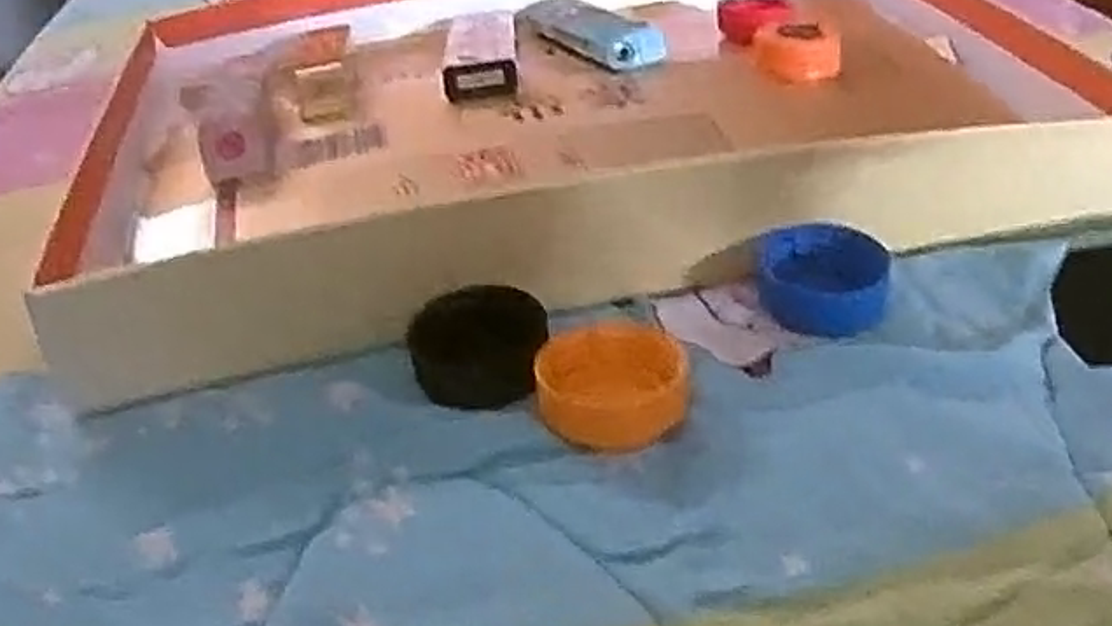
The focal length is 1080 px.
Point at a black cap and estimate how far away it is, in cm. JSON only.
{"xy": [474, 347], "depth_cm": 22.5}
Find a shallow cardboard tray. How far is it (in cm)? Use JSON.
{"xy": [602, 268], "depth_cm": 24.5}
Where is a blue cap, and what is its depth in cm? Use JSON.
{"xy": [820, 277], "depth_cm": 25.5}
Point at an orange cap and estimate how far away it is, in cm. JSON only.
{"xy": [611, 385], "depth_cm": 21.7}
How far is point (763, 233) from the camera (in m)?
0.252
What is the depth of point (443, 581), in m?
0.184
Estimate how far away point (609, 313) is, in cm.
24.8
